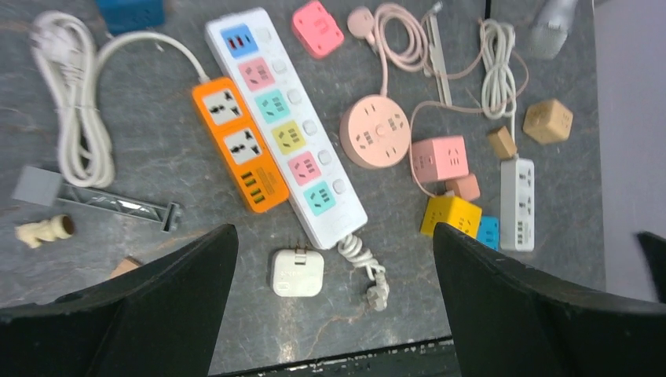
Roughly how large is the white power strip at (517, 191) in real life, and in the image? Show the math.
Real span ~ 15.9 cm
Opposite edges: (517, 158), (517, 250)
Apparent span = 250 - 158 = 92 px
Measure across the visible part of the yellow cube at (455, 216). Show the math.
Real span ~ 8.3 cm
Opposite edges: (424, 216), (481, 217)
Apparent span = sqrt((481 - 424)**2 + (217 - 216)**2) = 57 px
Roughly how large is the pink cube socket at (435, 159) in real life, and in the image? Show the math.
Real span ~ 7.6 cm
Opposite edges: (413, 163), (466, 154)
Apparent span = sqrt((466 - 413)**2 + (163 - 154)**2) = 54 px
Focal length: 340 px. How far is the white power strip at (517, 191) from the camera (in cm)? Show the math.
Distance from the camera = focal length * real span / apparent span = 340 * 15.9 / 92 = 58.8 cm
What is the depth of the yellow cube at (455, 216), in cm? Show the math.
Distance from the camera = focal length * real span / apparent span = 340 * 8.3 / 57 = 49.5 cm
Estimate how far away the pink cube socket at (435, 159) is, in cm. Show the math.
Distance from the camera = focal length * real span / apparent span = 340 * 7.6 / 54 = 47.9 cm
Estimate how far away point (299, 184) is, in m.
0.42
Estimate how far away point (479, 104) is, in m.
0.60
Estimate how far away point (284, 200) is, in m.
0.41
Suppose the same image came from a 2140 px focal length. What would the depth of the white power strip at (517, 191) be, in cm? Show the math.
Distance from the camera = focal length * real span / apparent span = 2140 * 15.9 / 92 = 369.8 cm
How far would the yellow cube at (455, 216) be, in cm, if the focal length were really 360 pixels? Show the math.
Distance from the camera = focal length * real span / apparent span = 360 * 8.3 / 57 = 52.4 cm
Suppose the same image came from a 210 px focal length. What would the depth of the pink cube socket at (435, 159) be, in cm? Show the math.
Distance from the camera = focal length * real span / apparent span = 210 * 7.6 / 54 = 29.6 cm
